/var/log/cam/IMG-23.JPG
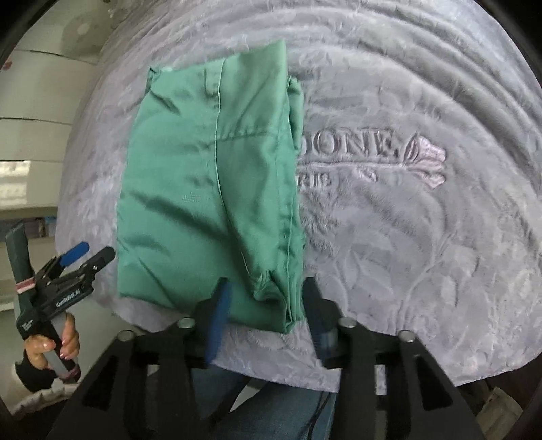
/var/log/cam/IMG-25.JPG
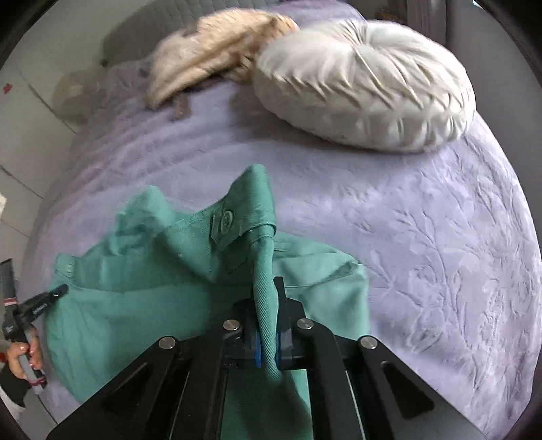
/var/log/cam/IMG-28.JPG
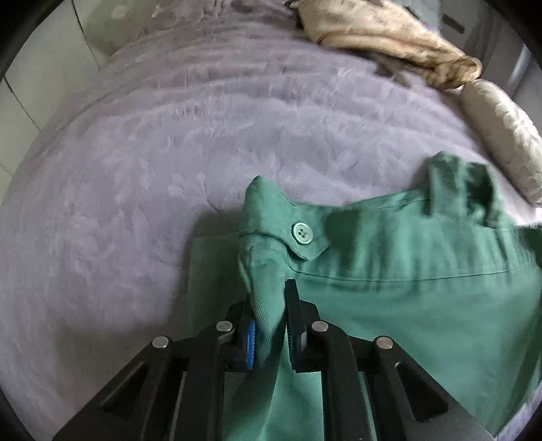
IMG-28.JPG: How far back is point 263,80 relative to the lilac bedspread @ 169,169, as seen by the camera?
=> 63 mm
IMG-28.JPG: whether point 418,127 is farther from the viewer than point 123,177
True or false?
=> True
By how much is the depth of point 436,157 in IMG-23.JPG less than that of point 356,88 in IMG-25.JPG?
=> 25 mm
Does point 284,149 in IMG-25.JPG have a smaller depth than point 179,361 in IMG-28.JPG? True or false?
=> False
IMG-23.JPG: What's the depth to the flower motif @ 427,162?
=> 131 mm
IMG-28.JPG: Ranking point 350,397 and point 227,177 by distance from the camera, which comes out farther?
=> Point 227,177
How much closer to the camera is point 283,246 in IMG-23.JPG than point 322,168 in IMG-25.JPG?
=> 53 mm
